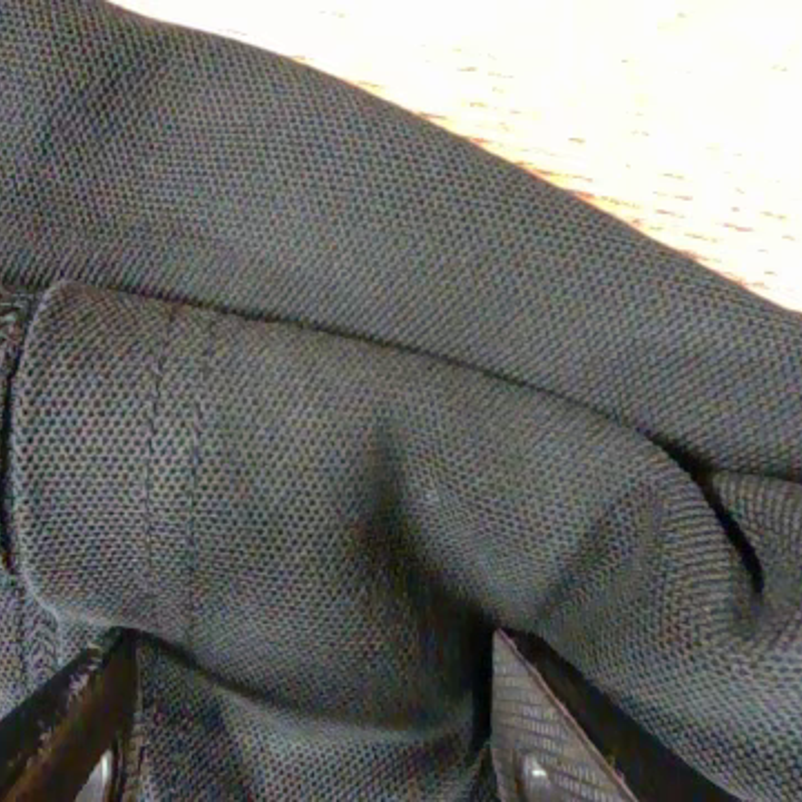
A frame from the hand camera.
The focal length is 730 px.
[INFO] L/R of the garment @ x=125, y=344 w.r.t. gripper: left
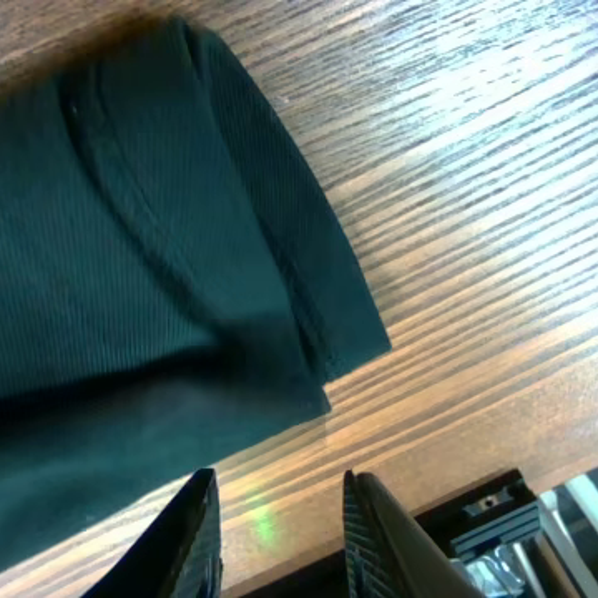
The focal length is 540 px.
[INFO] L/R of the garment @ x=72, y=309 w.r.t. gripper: left
